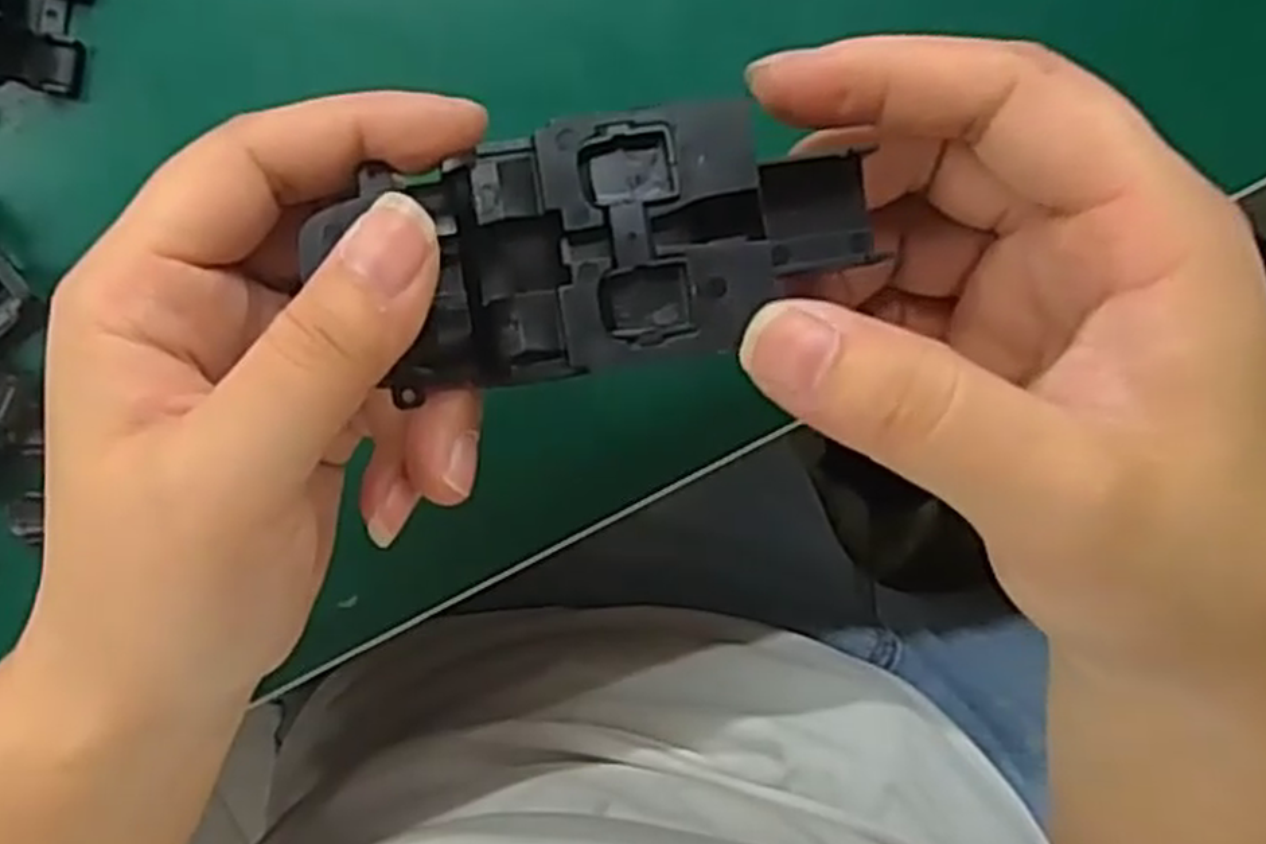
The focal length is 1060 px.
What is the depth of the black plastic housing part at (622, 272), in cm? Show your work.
Edges: (299, 280), (863, 176)
Actual size ≈ 10.3 cm
Size in the image = √((863 − 299)² + (280 − 176)²) = 574 px
Distance from the camera = focal length × actual size ÷ size in the image = 1060 × 10.3 ÷ 574 = 19.0 cm
